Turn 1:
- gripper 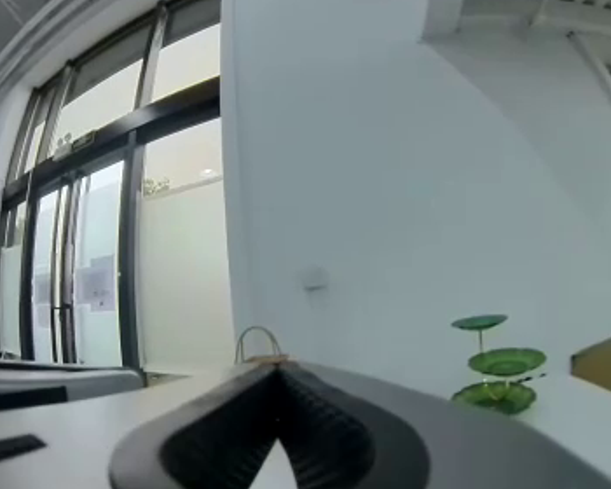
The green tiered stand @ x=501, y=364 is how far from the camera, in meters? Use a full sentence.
The estimated depth of the green tiered stand @ x=501, y=364 from the camera is 0.60 metres.
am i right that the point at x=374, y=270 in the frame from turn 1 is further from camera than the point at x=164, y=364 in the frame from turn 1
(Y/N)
N.
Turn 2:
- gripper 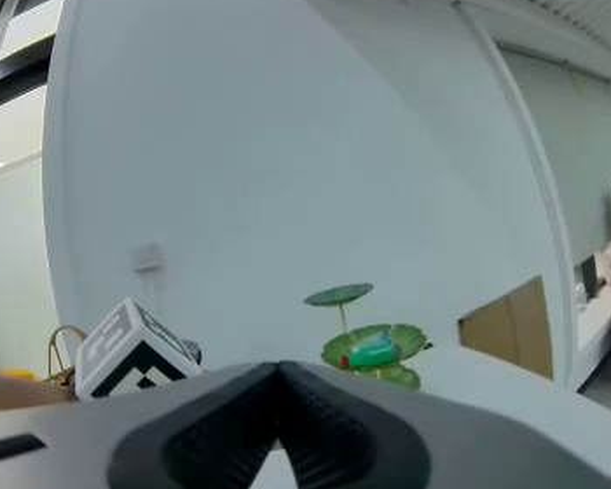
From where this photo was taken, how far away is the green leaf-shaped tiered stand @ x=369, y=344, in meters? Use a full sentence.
In this image, the depth of the green leaf-shaped tiered stand @ x=369, y=344 is roughly 0.46 metres.
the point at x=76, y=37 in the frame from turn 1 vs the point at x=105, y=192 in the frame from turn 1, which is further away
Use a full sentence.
Between the point at x=105, y=192 in the frame from turn 1 and the point at x=76, y=37 in the frame from turn 1, the one that lies farther from the camera is the point at x=76, y=37 in the frame from turn 1.
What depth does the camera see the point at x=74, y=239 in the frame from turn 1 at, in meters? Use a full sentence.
The point at x=74, y=239 in the frame from turn 1 lies at roughly 1.83 metres from the camera.
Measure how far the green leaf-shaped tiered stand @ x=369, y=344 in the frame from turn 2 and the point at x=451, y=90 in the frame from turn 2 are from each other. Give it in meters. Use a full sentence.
A straight line from the green leaf-shaped tiered stand @ x=369, y=344 in the frame from turn 2 to the point at x=451, y=90 in the frame from turn 2 would be 1.31 metres long.
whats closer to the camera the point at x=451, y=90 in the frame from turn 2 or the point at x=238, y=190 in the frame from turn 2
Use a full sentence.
Comparing the point at x=451, y=90 in the frame from turn 2 and the point at x=238, y=190 in the frame from turn 2, the smaller distance from the camera belongs to the point at x=238, y=190 in the frame from turn 2.
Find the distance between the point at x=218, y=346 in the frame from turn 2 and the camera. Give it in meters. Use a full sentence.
The point at x=218, y=346 in the frame from turn 2 sits 0.81 metres from the camera.
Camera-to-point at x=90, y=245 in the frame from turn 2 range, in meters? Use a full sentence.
From the lens, the point at x=90, y=245 in the frame from turn 2 is about 0.74 metres away.
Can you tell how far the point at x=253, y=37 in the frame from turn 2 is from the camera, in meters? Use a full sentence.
In camera coordinates, the point at x=253, y=37 in the frame from turn 2 has a depth of 0.91 metres.
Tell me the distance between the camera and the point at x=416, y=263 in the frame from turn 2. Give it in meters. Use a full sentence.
The camera sees the point at x=416, y=263 in the frame from turn 2 at a depth of 0.98 metres.
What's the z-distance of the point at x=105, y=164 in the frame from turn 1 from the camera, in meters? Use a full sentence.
Looking through the camera, the point at x=105, y=164 in the frame from turn 1 is about 1.89 metres away.
